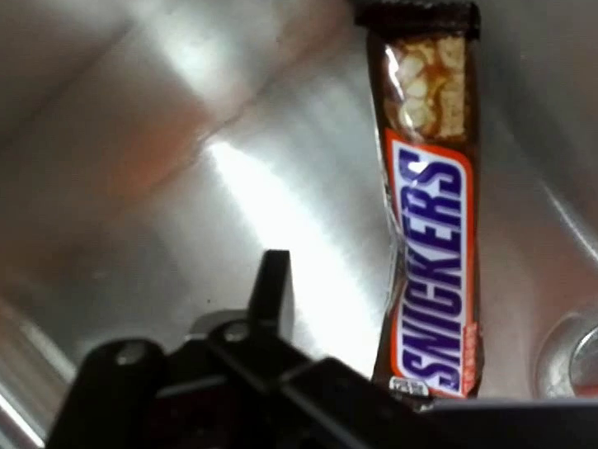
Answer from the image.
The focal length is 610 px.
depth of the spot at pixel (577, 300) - 19.7 centimeters
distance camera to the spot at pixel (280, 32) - 18.8 centimeters
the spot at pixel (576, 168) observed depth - 18.3 centimeters
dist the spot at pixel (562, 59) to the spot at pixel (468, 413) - 12.3 centimeters
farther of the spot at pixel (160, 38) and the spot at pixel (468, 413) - the spot at pixel (160, 38)
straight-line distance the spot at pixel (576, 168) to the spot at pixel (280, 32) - 10.2 centimeters
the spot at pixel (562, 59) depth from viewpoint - 17.4 centimeters
